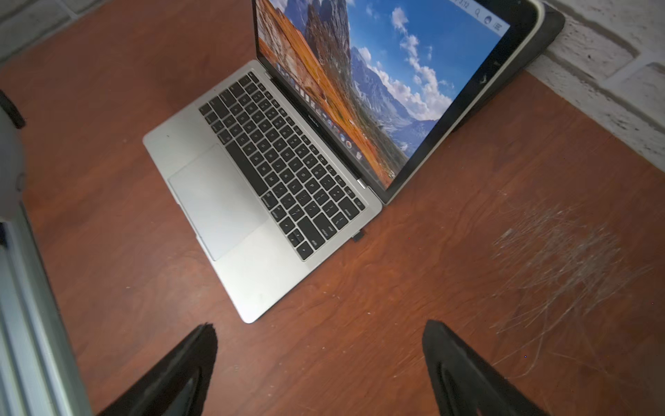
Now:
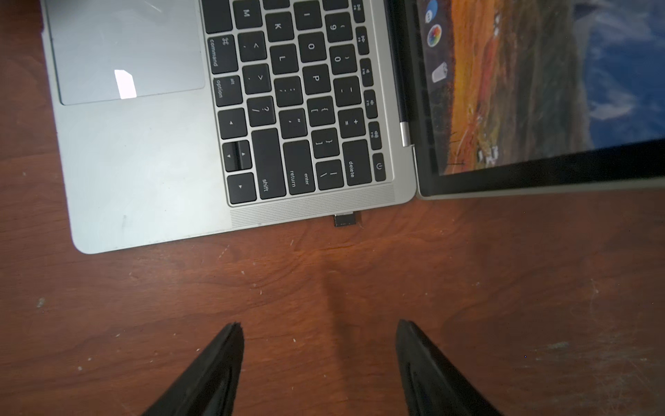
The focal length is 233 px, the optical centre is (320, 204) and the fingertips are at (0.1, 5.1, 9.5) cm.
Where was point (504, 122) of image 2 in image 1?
[387, 162]
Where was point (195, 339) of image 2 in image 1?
[319, 342]
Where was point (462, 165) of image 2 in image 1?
[387, 182]
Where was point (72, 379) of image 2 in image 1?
[268, 403]
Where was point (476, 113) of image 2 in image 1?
[378, 162]
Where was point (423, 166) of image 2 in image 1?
[378, 190]
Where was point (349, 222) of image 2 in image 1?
[361, 236]
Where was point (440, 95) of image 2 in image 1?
[363, 161]
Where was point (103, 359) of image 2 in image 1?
[279, 382]
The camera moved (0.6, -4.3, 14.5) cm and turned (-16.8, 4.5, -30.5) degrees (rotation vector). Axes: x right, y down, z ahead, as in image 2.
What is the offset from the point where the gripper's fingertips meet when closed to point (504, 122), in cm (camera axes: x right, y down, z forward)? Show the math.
Match in image 1: (387, 162)
Lens distortion: small
Without the rotation = (387, 162) rotated by (16.8, -4.5, 30.5) degrees = (403, 130)
Shift in x = 403 - 504 = -101 px
Pixels from centre = 403 - 320 = 83 px
Depth = (focal length * move right - pixels from centre * move ahead) / shift = (233 * 0.6 - 83 * 14.5) / (-101) = (139.8 - 1203.5) / (-101) = -1063.7 / (-101) = 10.5 cm
Right of the camera ≈ 8.3 cm
Down from the camera ≈ -3.4 cm
Offset = (right, down, depth) - fingertips = (8.3, -3.4, 10.5) - (0.1, 5.1, 9.5) = (8.2, -8.5, 1.0) cm
Is that point where the fingertips would close? no
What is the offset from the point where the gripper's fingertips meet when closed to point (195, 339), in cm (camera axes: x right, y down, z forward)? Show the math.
Match in image 1: (319, 342)
Lens distortion: small
Without the rotation = (319, 342) rotated by (16.8, -4.5, 30.5) degrees = (256, 244)
Shift in y = 244 - 339 = -95 px
Pixels from centre = 244 - 204 = 40 px
Depth = (focal length * move down - pixels from centre * move ahead) / shift = (233 * (-4.3) - 40 * 14.5) / (-95) = (-1001.9 - 580) / (-95) = -1581.9 / (-95) = 16.7 cm
Right of the camera ≈ -9.0 cm
Down from the camera ≈ 9.1 cm
Offset = (right, down, depth) - fingertips = (-9.0, 9.1, 16.7) - (0.1, 5.1, 9.5) = (-9.1, 4.0, 7.2) cm
Is that point where the fingertips would close? no
